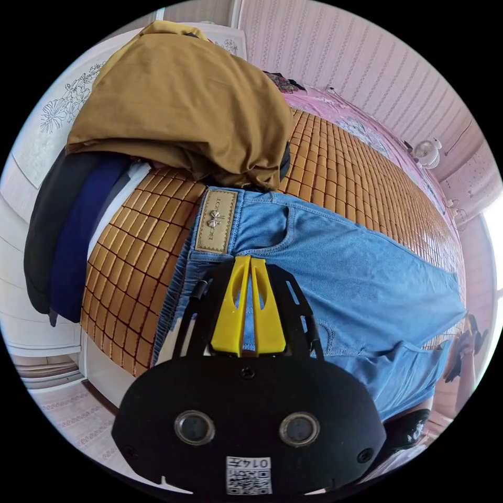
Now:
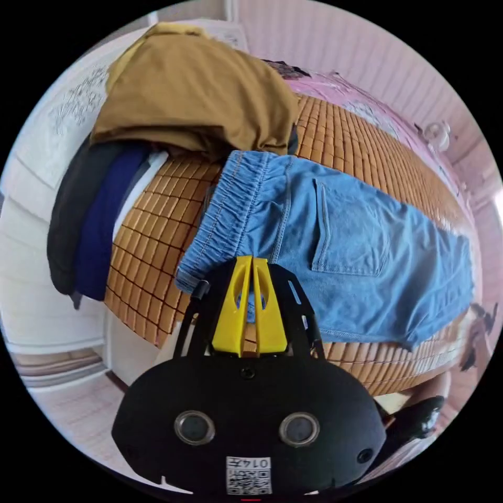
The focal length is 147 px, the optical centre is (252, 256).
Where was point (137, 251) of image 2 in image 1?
[112, 275]
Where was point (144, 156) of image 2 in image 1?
[123, 169]
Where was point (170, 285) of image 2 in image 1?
[146, 317]
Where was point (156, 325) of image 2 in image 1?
[133, 357]
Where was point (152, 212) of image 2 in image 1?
[129, 233]
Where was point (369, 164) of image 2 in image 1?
[361, 188]
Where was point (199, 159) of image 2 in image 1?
[183, 175]
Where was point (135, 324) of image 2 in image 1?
[112, 352]
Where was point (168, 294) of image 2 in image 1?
[144, 327]
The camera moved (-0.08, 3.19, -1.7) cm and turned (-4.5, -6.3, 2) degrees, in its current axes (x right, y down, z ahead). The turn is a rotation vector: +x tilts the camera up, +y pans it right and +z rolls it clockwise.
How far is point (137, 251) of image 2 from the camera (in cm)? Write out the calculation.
Same point in image 1: (112, 275)
Lens distortion: too large to triangulate
Depth by eye ≈ 21.2 cm
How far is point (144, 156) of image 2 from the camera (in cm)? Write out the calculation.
Same point in image 1: (123, 169)
Lens distortion: too large to triangulate
Depth by eye ≈ 17.5 cm
